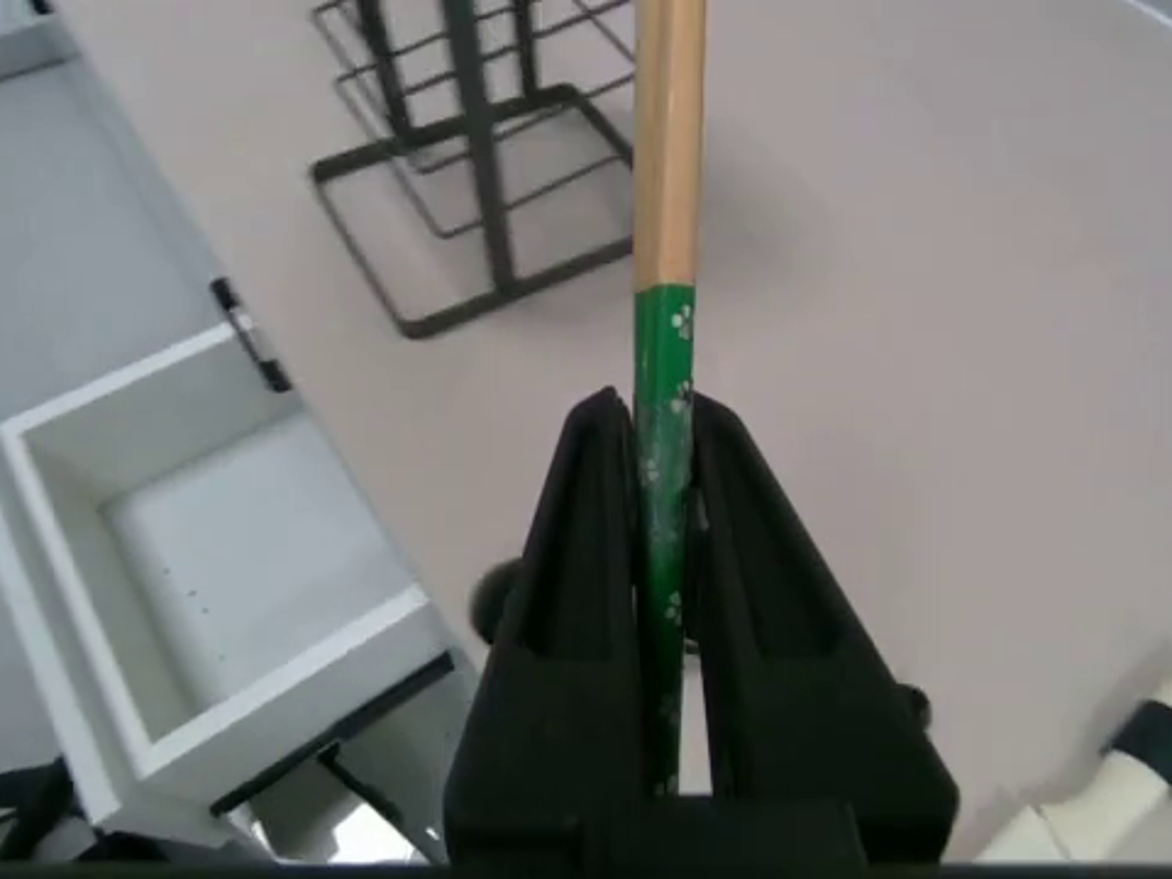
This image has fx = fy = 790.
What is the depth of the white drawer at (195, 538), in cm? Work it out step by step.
Physical span ≈ 35.0 cm
Edge pixels: (129, 366), (280, 758)
Apparent span = √((280 − 129)² + (758 − 366)²) = 420 px
Depth = focal length × physical span / apparent span = 790 × 35.0 / 420 = 65.8 cm
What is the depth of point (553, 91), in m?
0.441
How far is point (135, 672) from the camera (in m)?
0.586
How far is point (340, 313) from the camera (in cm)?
36.5
